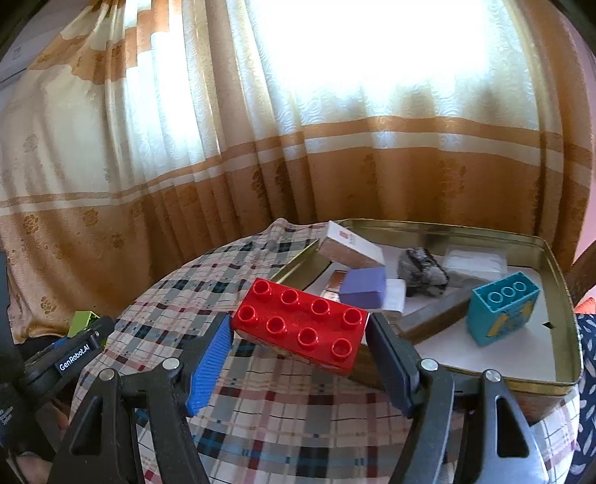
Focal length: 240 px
**Question:** How far from the camera would you say the spot at pixel x=338, y=202 is? Round it. Use a full sentence.
**Answer:** Along the camera's viewing axis, the spot at pixel x=338, y=202 is 55 centimeters out.

**Question:** Point to the purple block.
**Answer:** x=364, y=287

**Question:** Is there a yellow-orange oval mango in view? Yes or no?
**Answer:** No

